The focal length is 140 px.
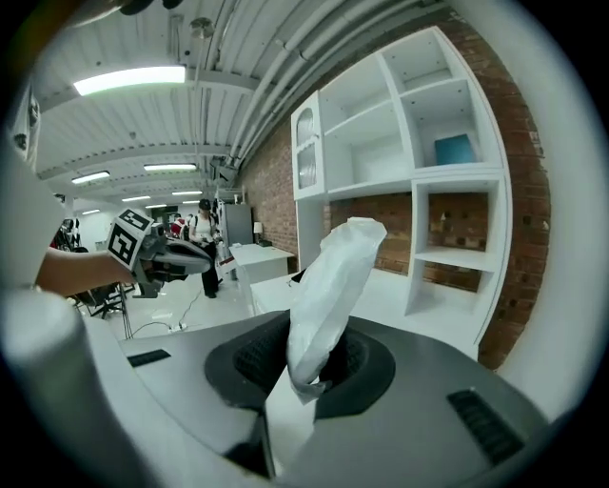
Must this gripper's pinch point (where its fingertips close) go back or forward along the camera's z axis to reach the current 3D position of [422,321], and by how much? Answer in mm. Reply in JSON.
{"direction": "forward", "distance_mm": 299}

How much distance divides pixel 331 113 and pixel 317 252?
0.94 meters

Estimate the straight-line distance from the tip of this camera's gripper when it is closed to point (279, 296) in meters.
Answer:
0.63

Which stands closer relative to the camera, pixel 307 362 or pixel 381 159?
pixel 307 362

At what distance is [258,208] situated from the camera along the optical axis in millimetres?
2477

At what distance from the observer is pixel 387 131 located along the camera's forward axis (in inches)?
22.31

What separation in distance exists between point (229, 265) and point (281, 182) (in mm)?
1369

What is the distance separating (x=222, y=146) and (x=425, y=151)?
11.487 feet

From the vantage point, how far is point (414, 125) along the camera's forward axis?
0.41 m

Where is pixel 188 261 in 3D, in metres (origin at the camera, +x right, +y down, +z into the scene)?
(-0.213, 0.034, 0.221)

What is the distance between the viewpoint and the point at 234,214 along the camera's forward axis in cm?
251.4

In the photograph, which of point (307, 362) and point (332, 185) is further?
point (332, 185)

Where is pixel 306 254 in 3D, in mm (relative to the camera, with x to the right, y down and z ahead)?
(10, 87, 1039)

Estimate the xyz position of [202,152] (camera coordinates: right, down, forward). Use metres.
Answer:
(-2.121, -1.847, 2.311)

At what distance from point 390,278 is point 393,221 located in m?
0.32

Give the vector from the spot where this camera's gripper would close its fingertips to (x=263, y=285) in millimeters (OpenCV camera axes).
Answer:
(-244, 199, 712)

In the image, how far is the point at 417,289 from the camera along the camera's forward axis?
20.69 inches

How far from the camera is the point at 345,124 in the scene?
0.56 metres

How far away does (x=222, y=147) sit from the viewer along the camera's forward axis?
2.51 metres

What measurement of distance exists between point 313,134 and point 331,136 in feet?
0.36

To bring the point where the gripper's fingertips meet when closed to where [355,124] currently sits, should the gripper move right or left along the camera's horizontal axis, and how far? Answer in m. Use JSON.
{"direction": "right", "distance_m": 0.242}

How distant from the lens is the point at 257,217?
258.7 cm

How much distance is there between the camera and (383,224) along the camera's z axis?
79.0cm

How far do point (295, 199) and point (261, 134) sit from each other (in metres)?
1.86

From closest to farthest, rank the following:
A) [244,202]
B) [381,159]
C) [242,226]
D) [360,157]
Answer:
[381,159] → [360,157] → [242,226] → [244,202]

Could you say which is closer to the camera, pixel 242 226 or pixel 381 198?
pixel 381 198

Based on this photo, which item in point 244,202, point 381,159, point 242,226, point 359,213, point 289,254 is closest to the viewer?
point 381,159
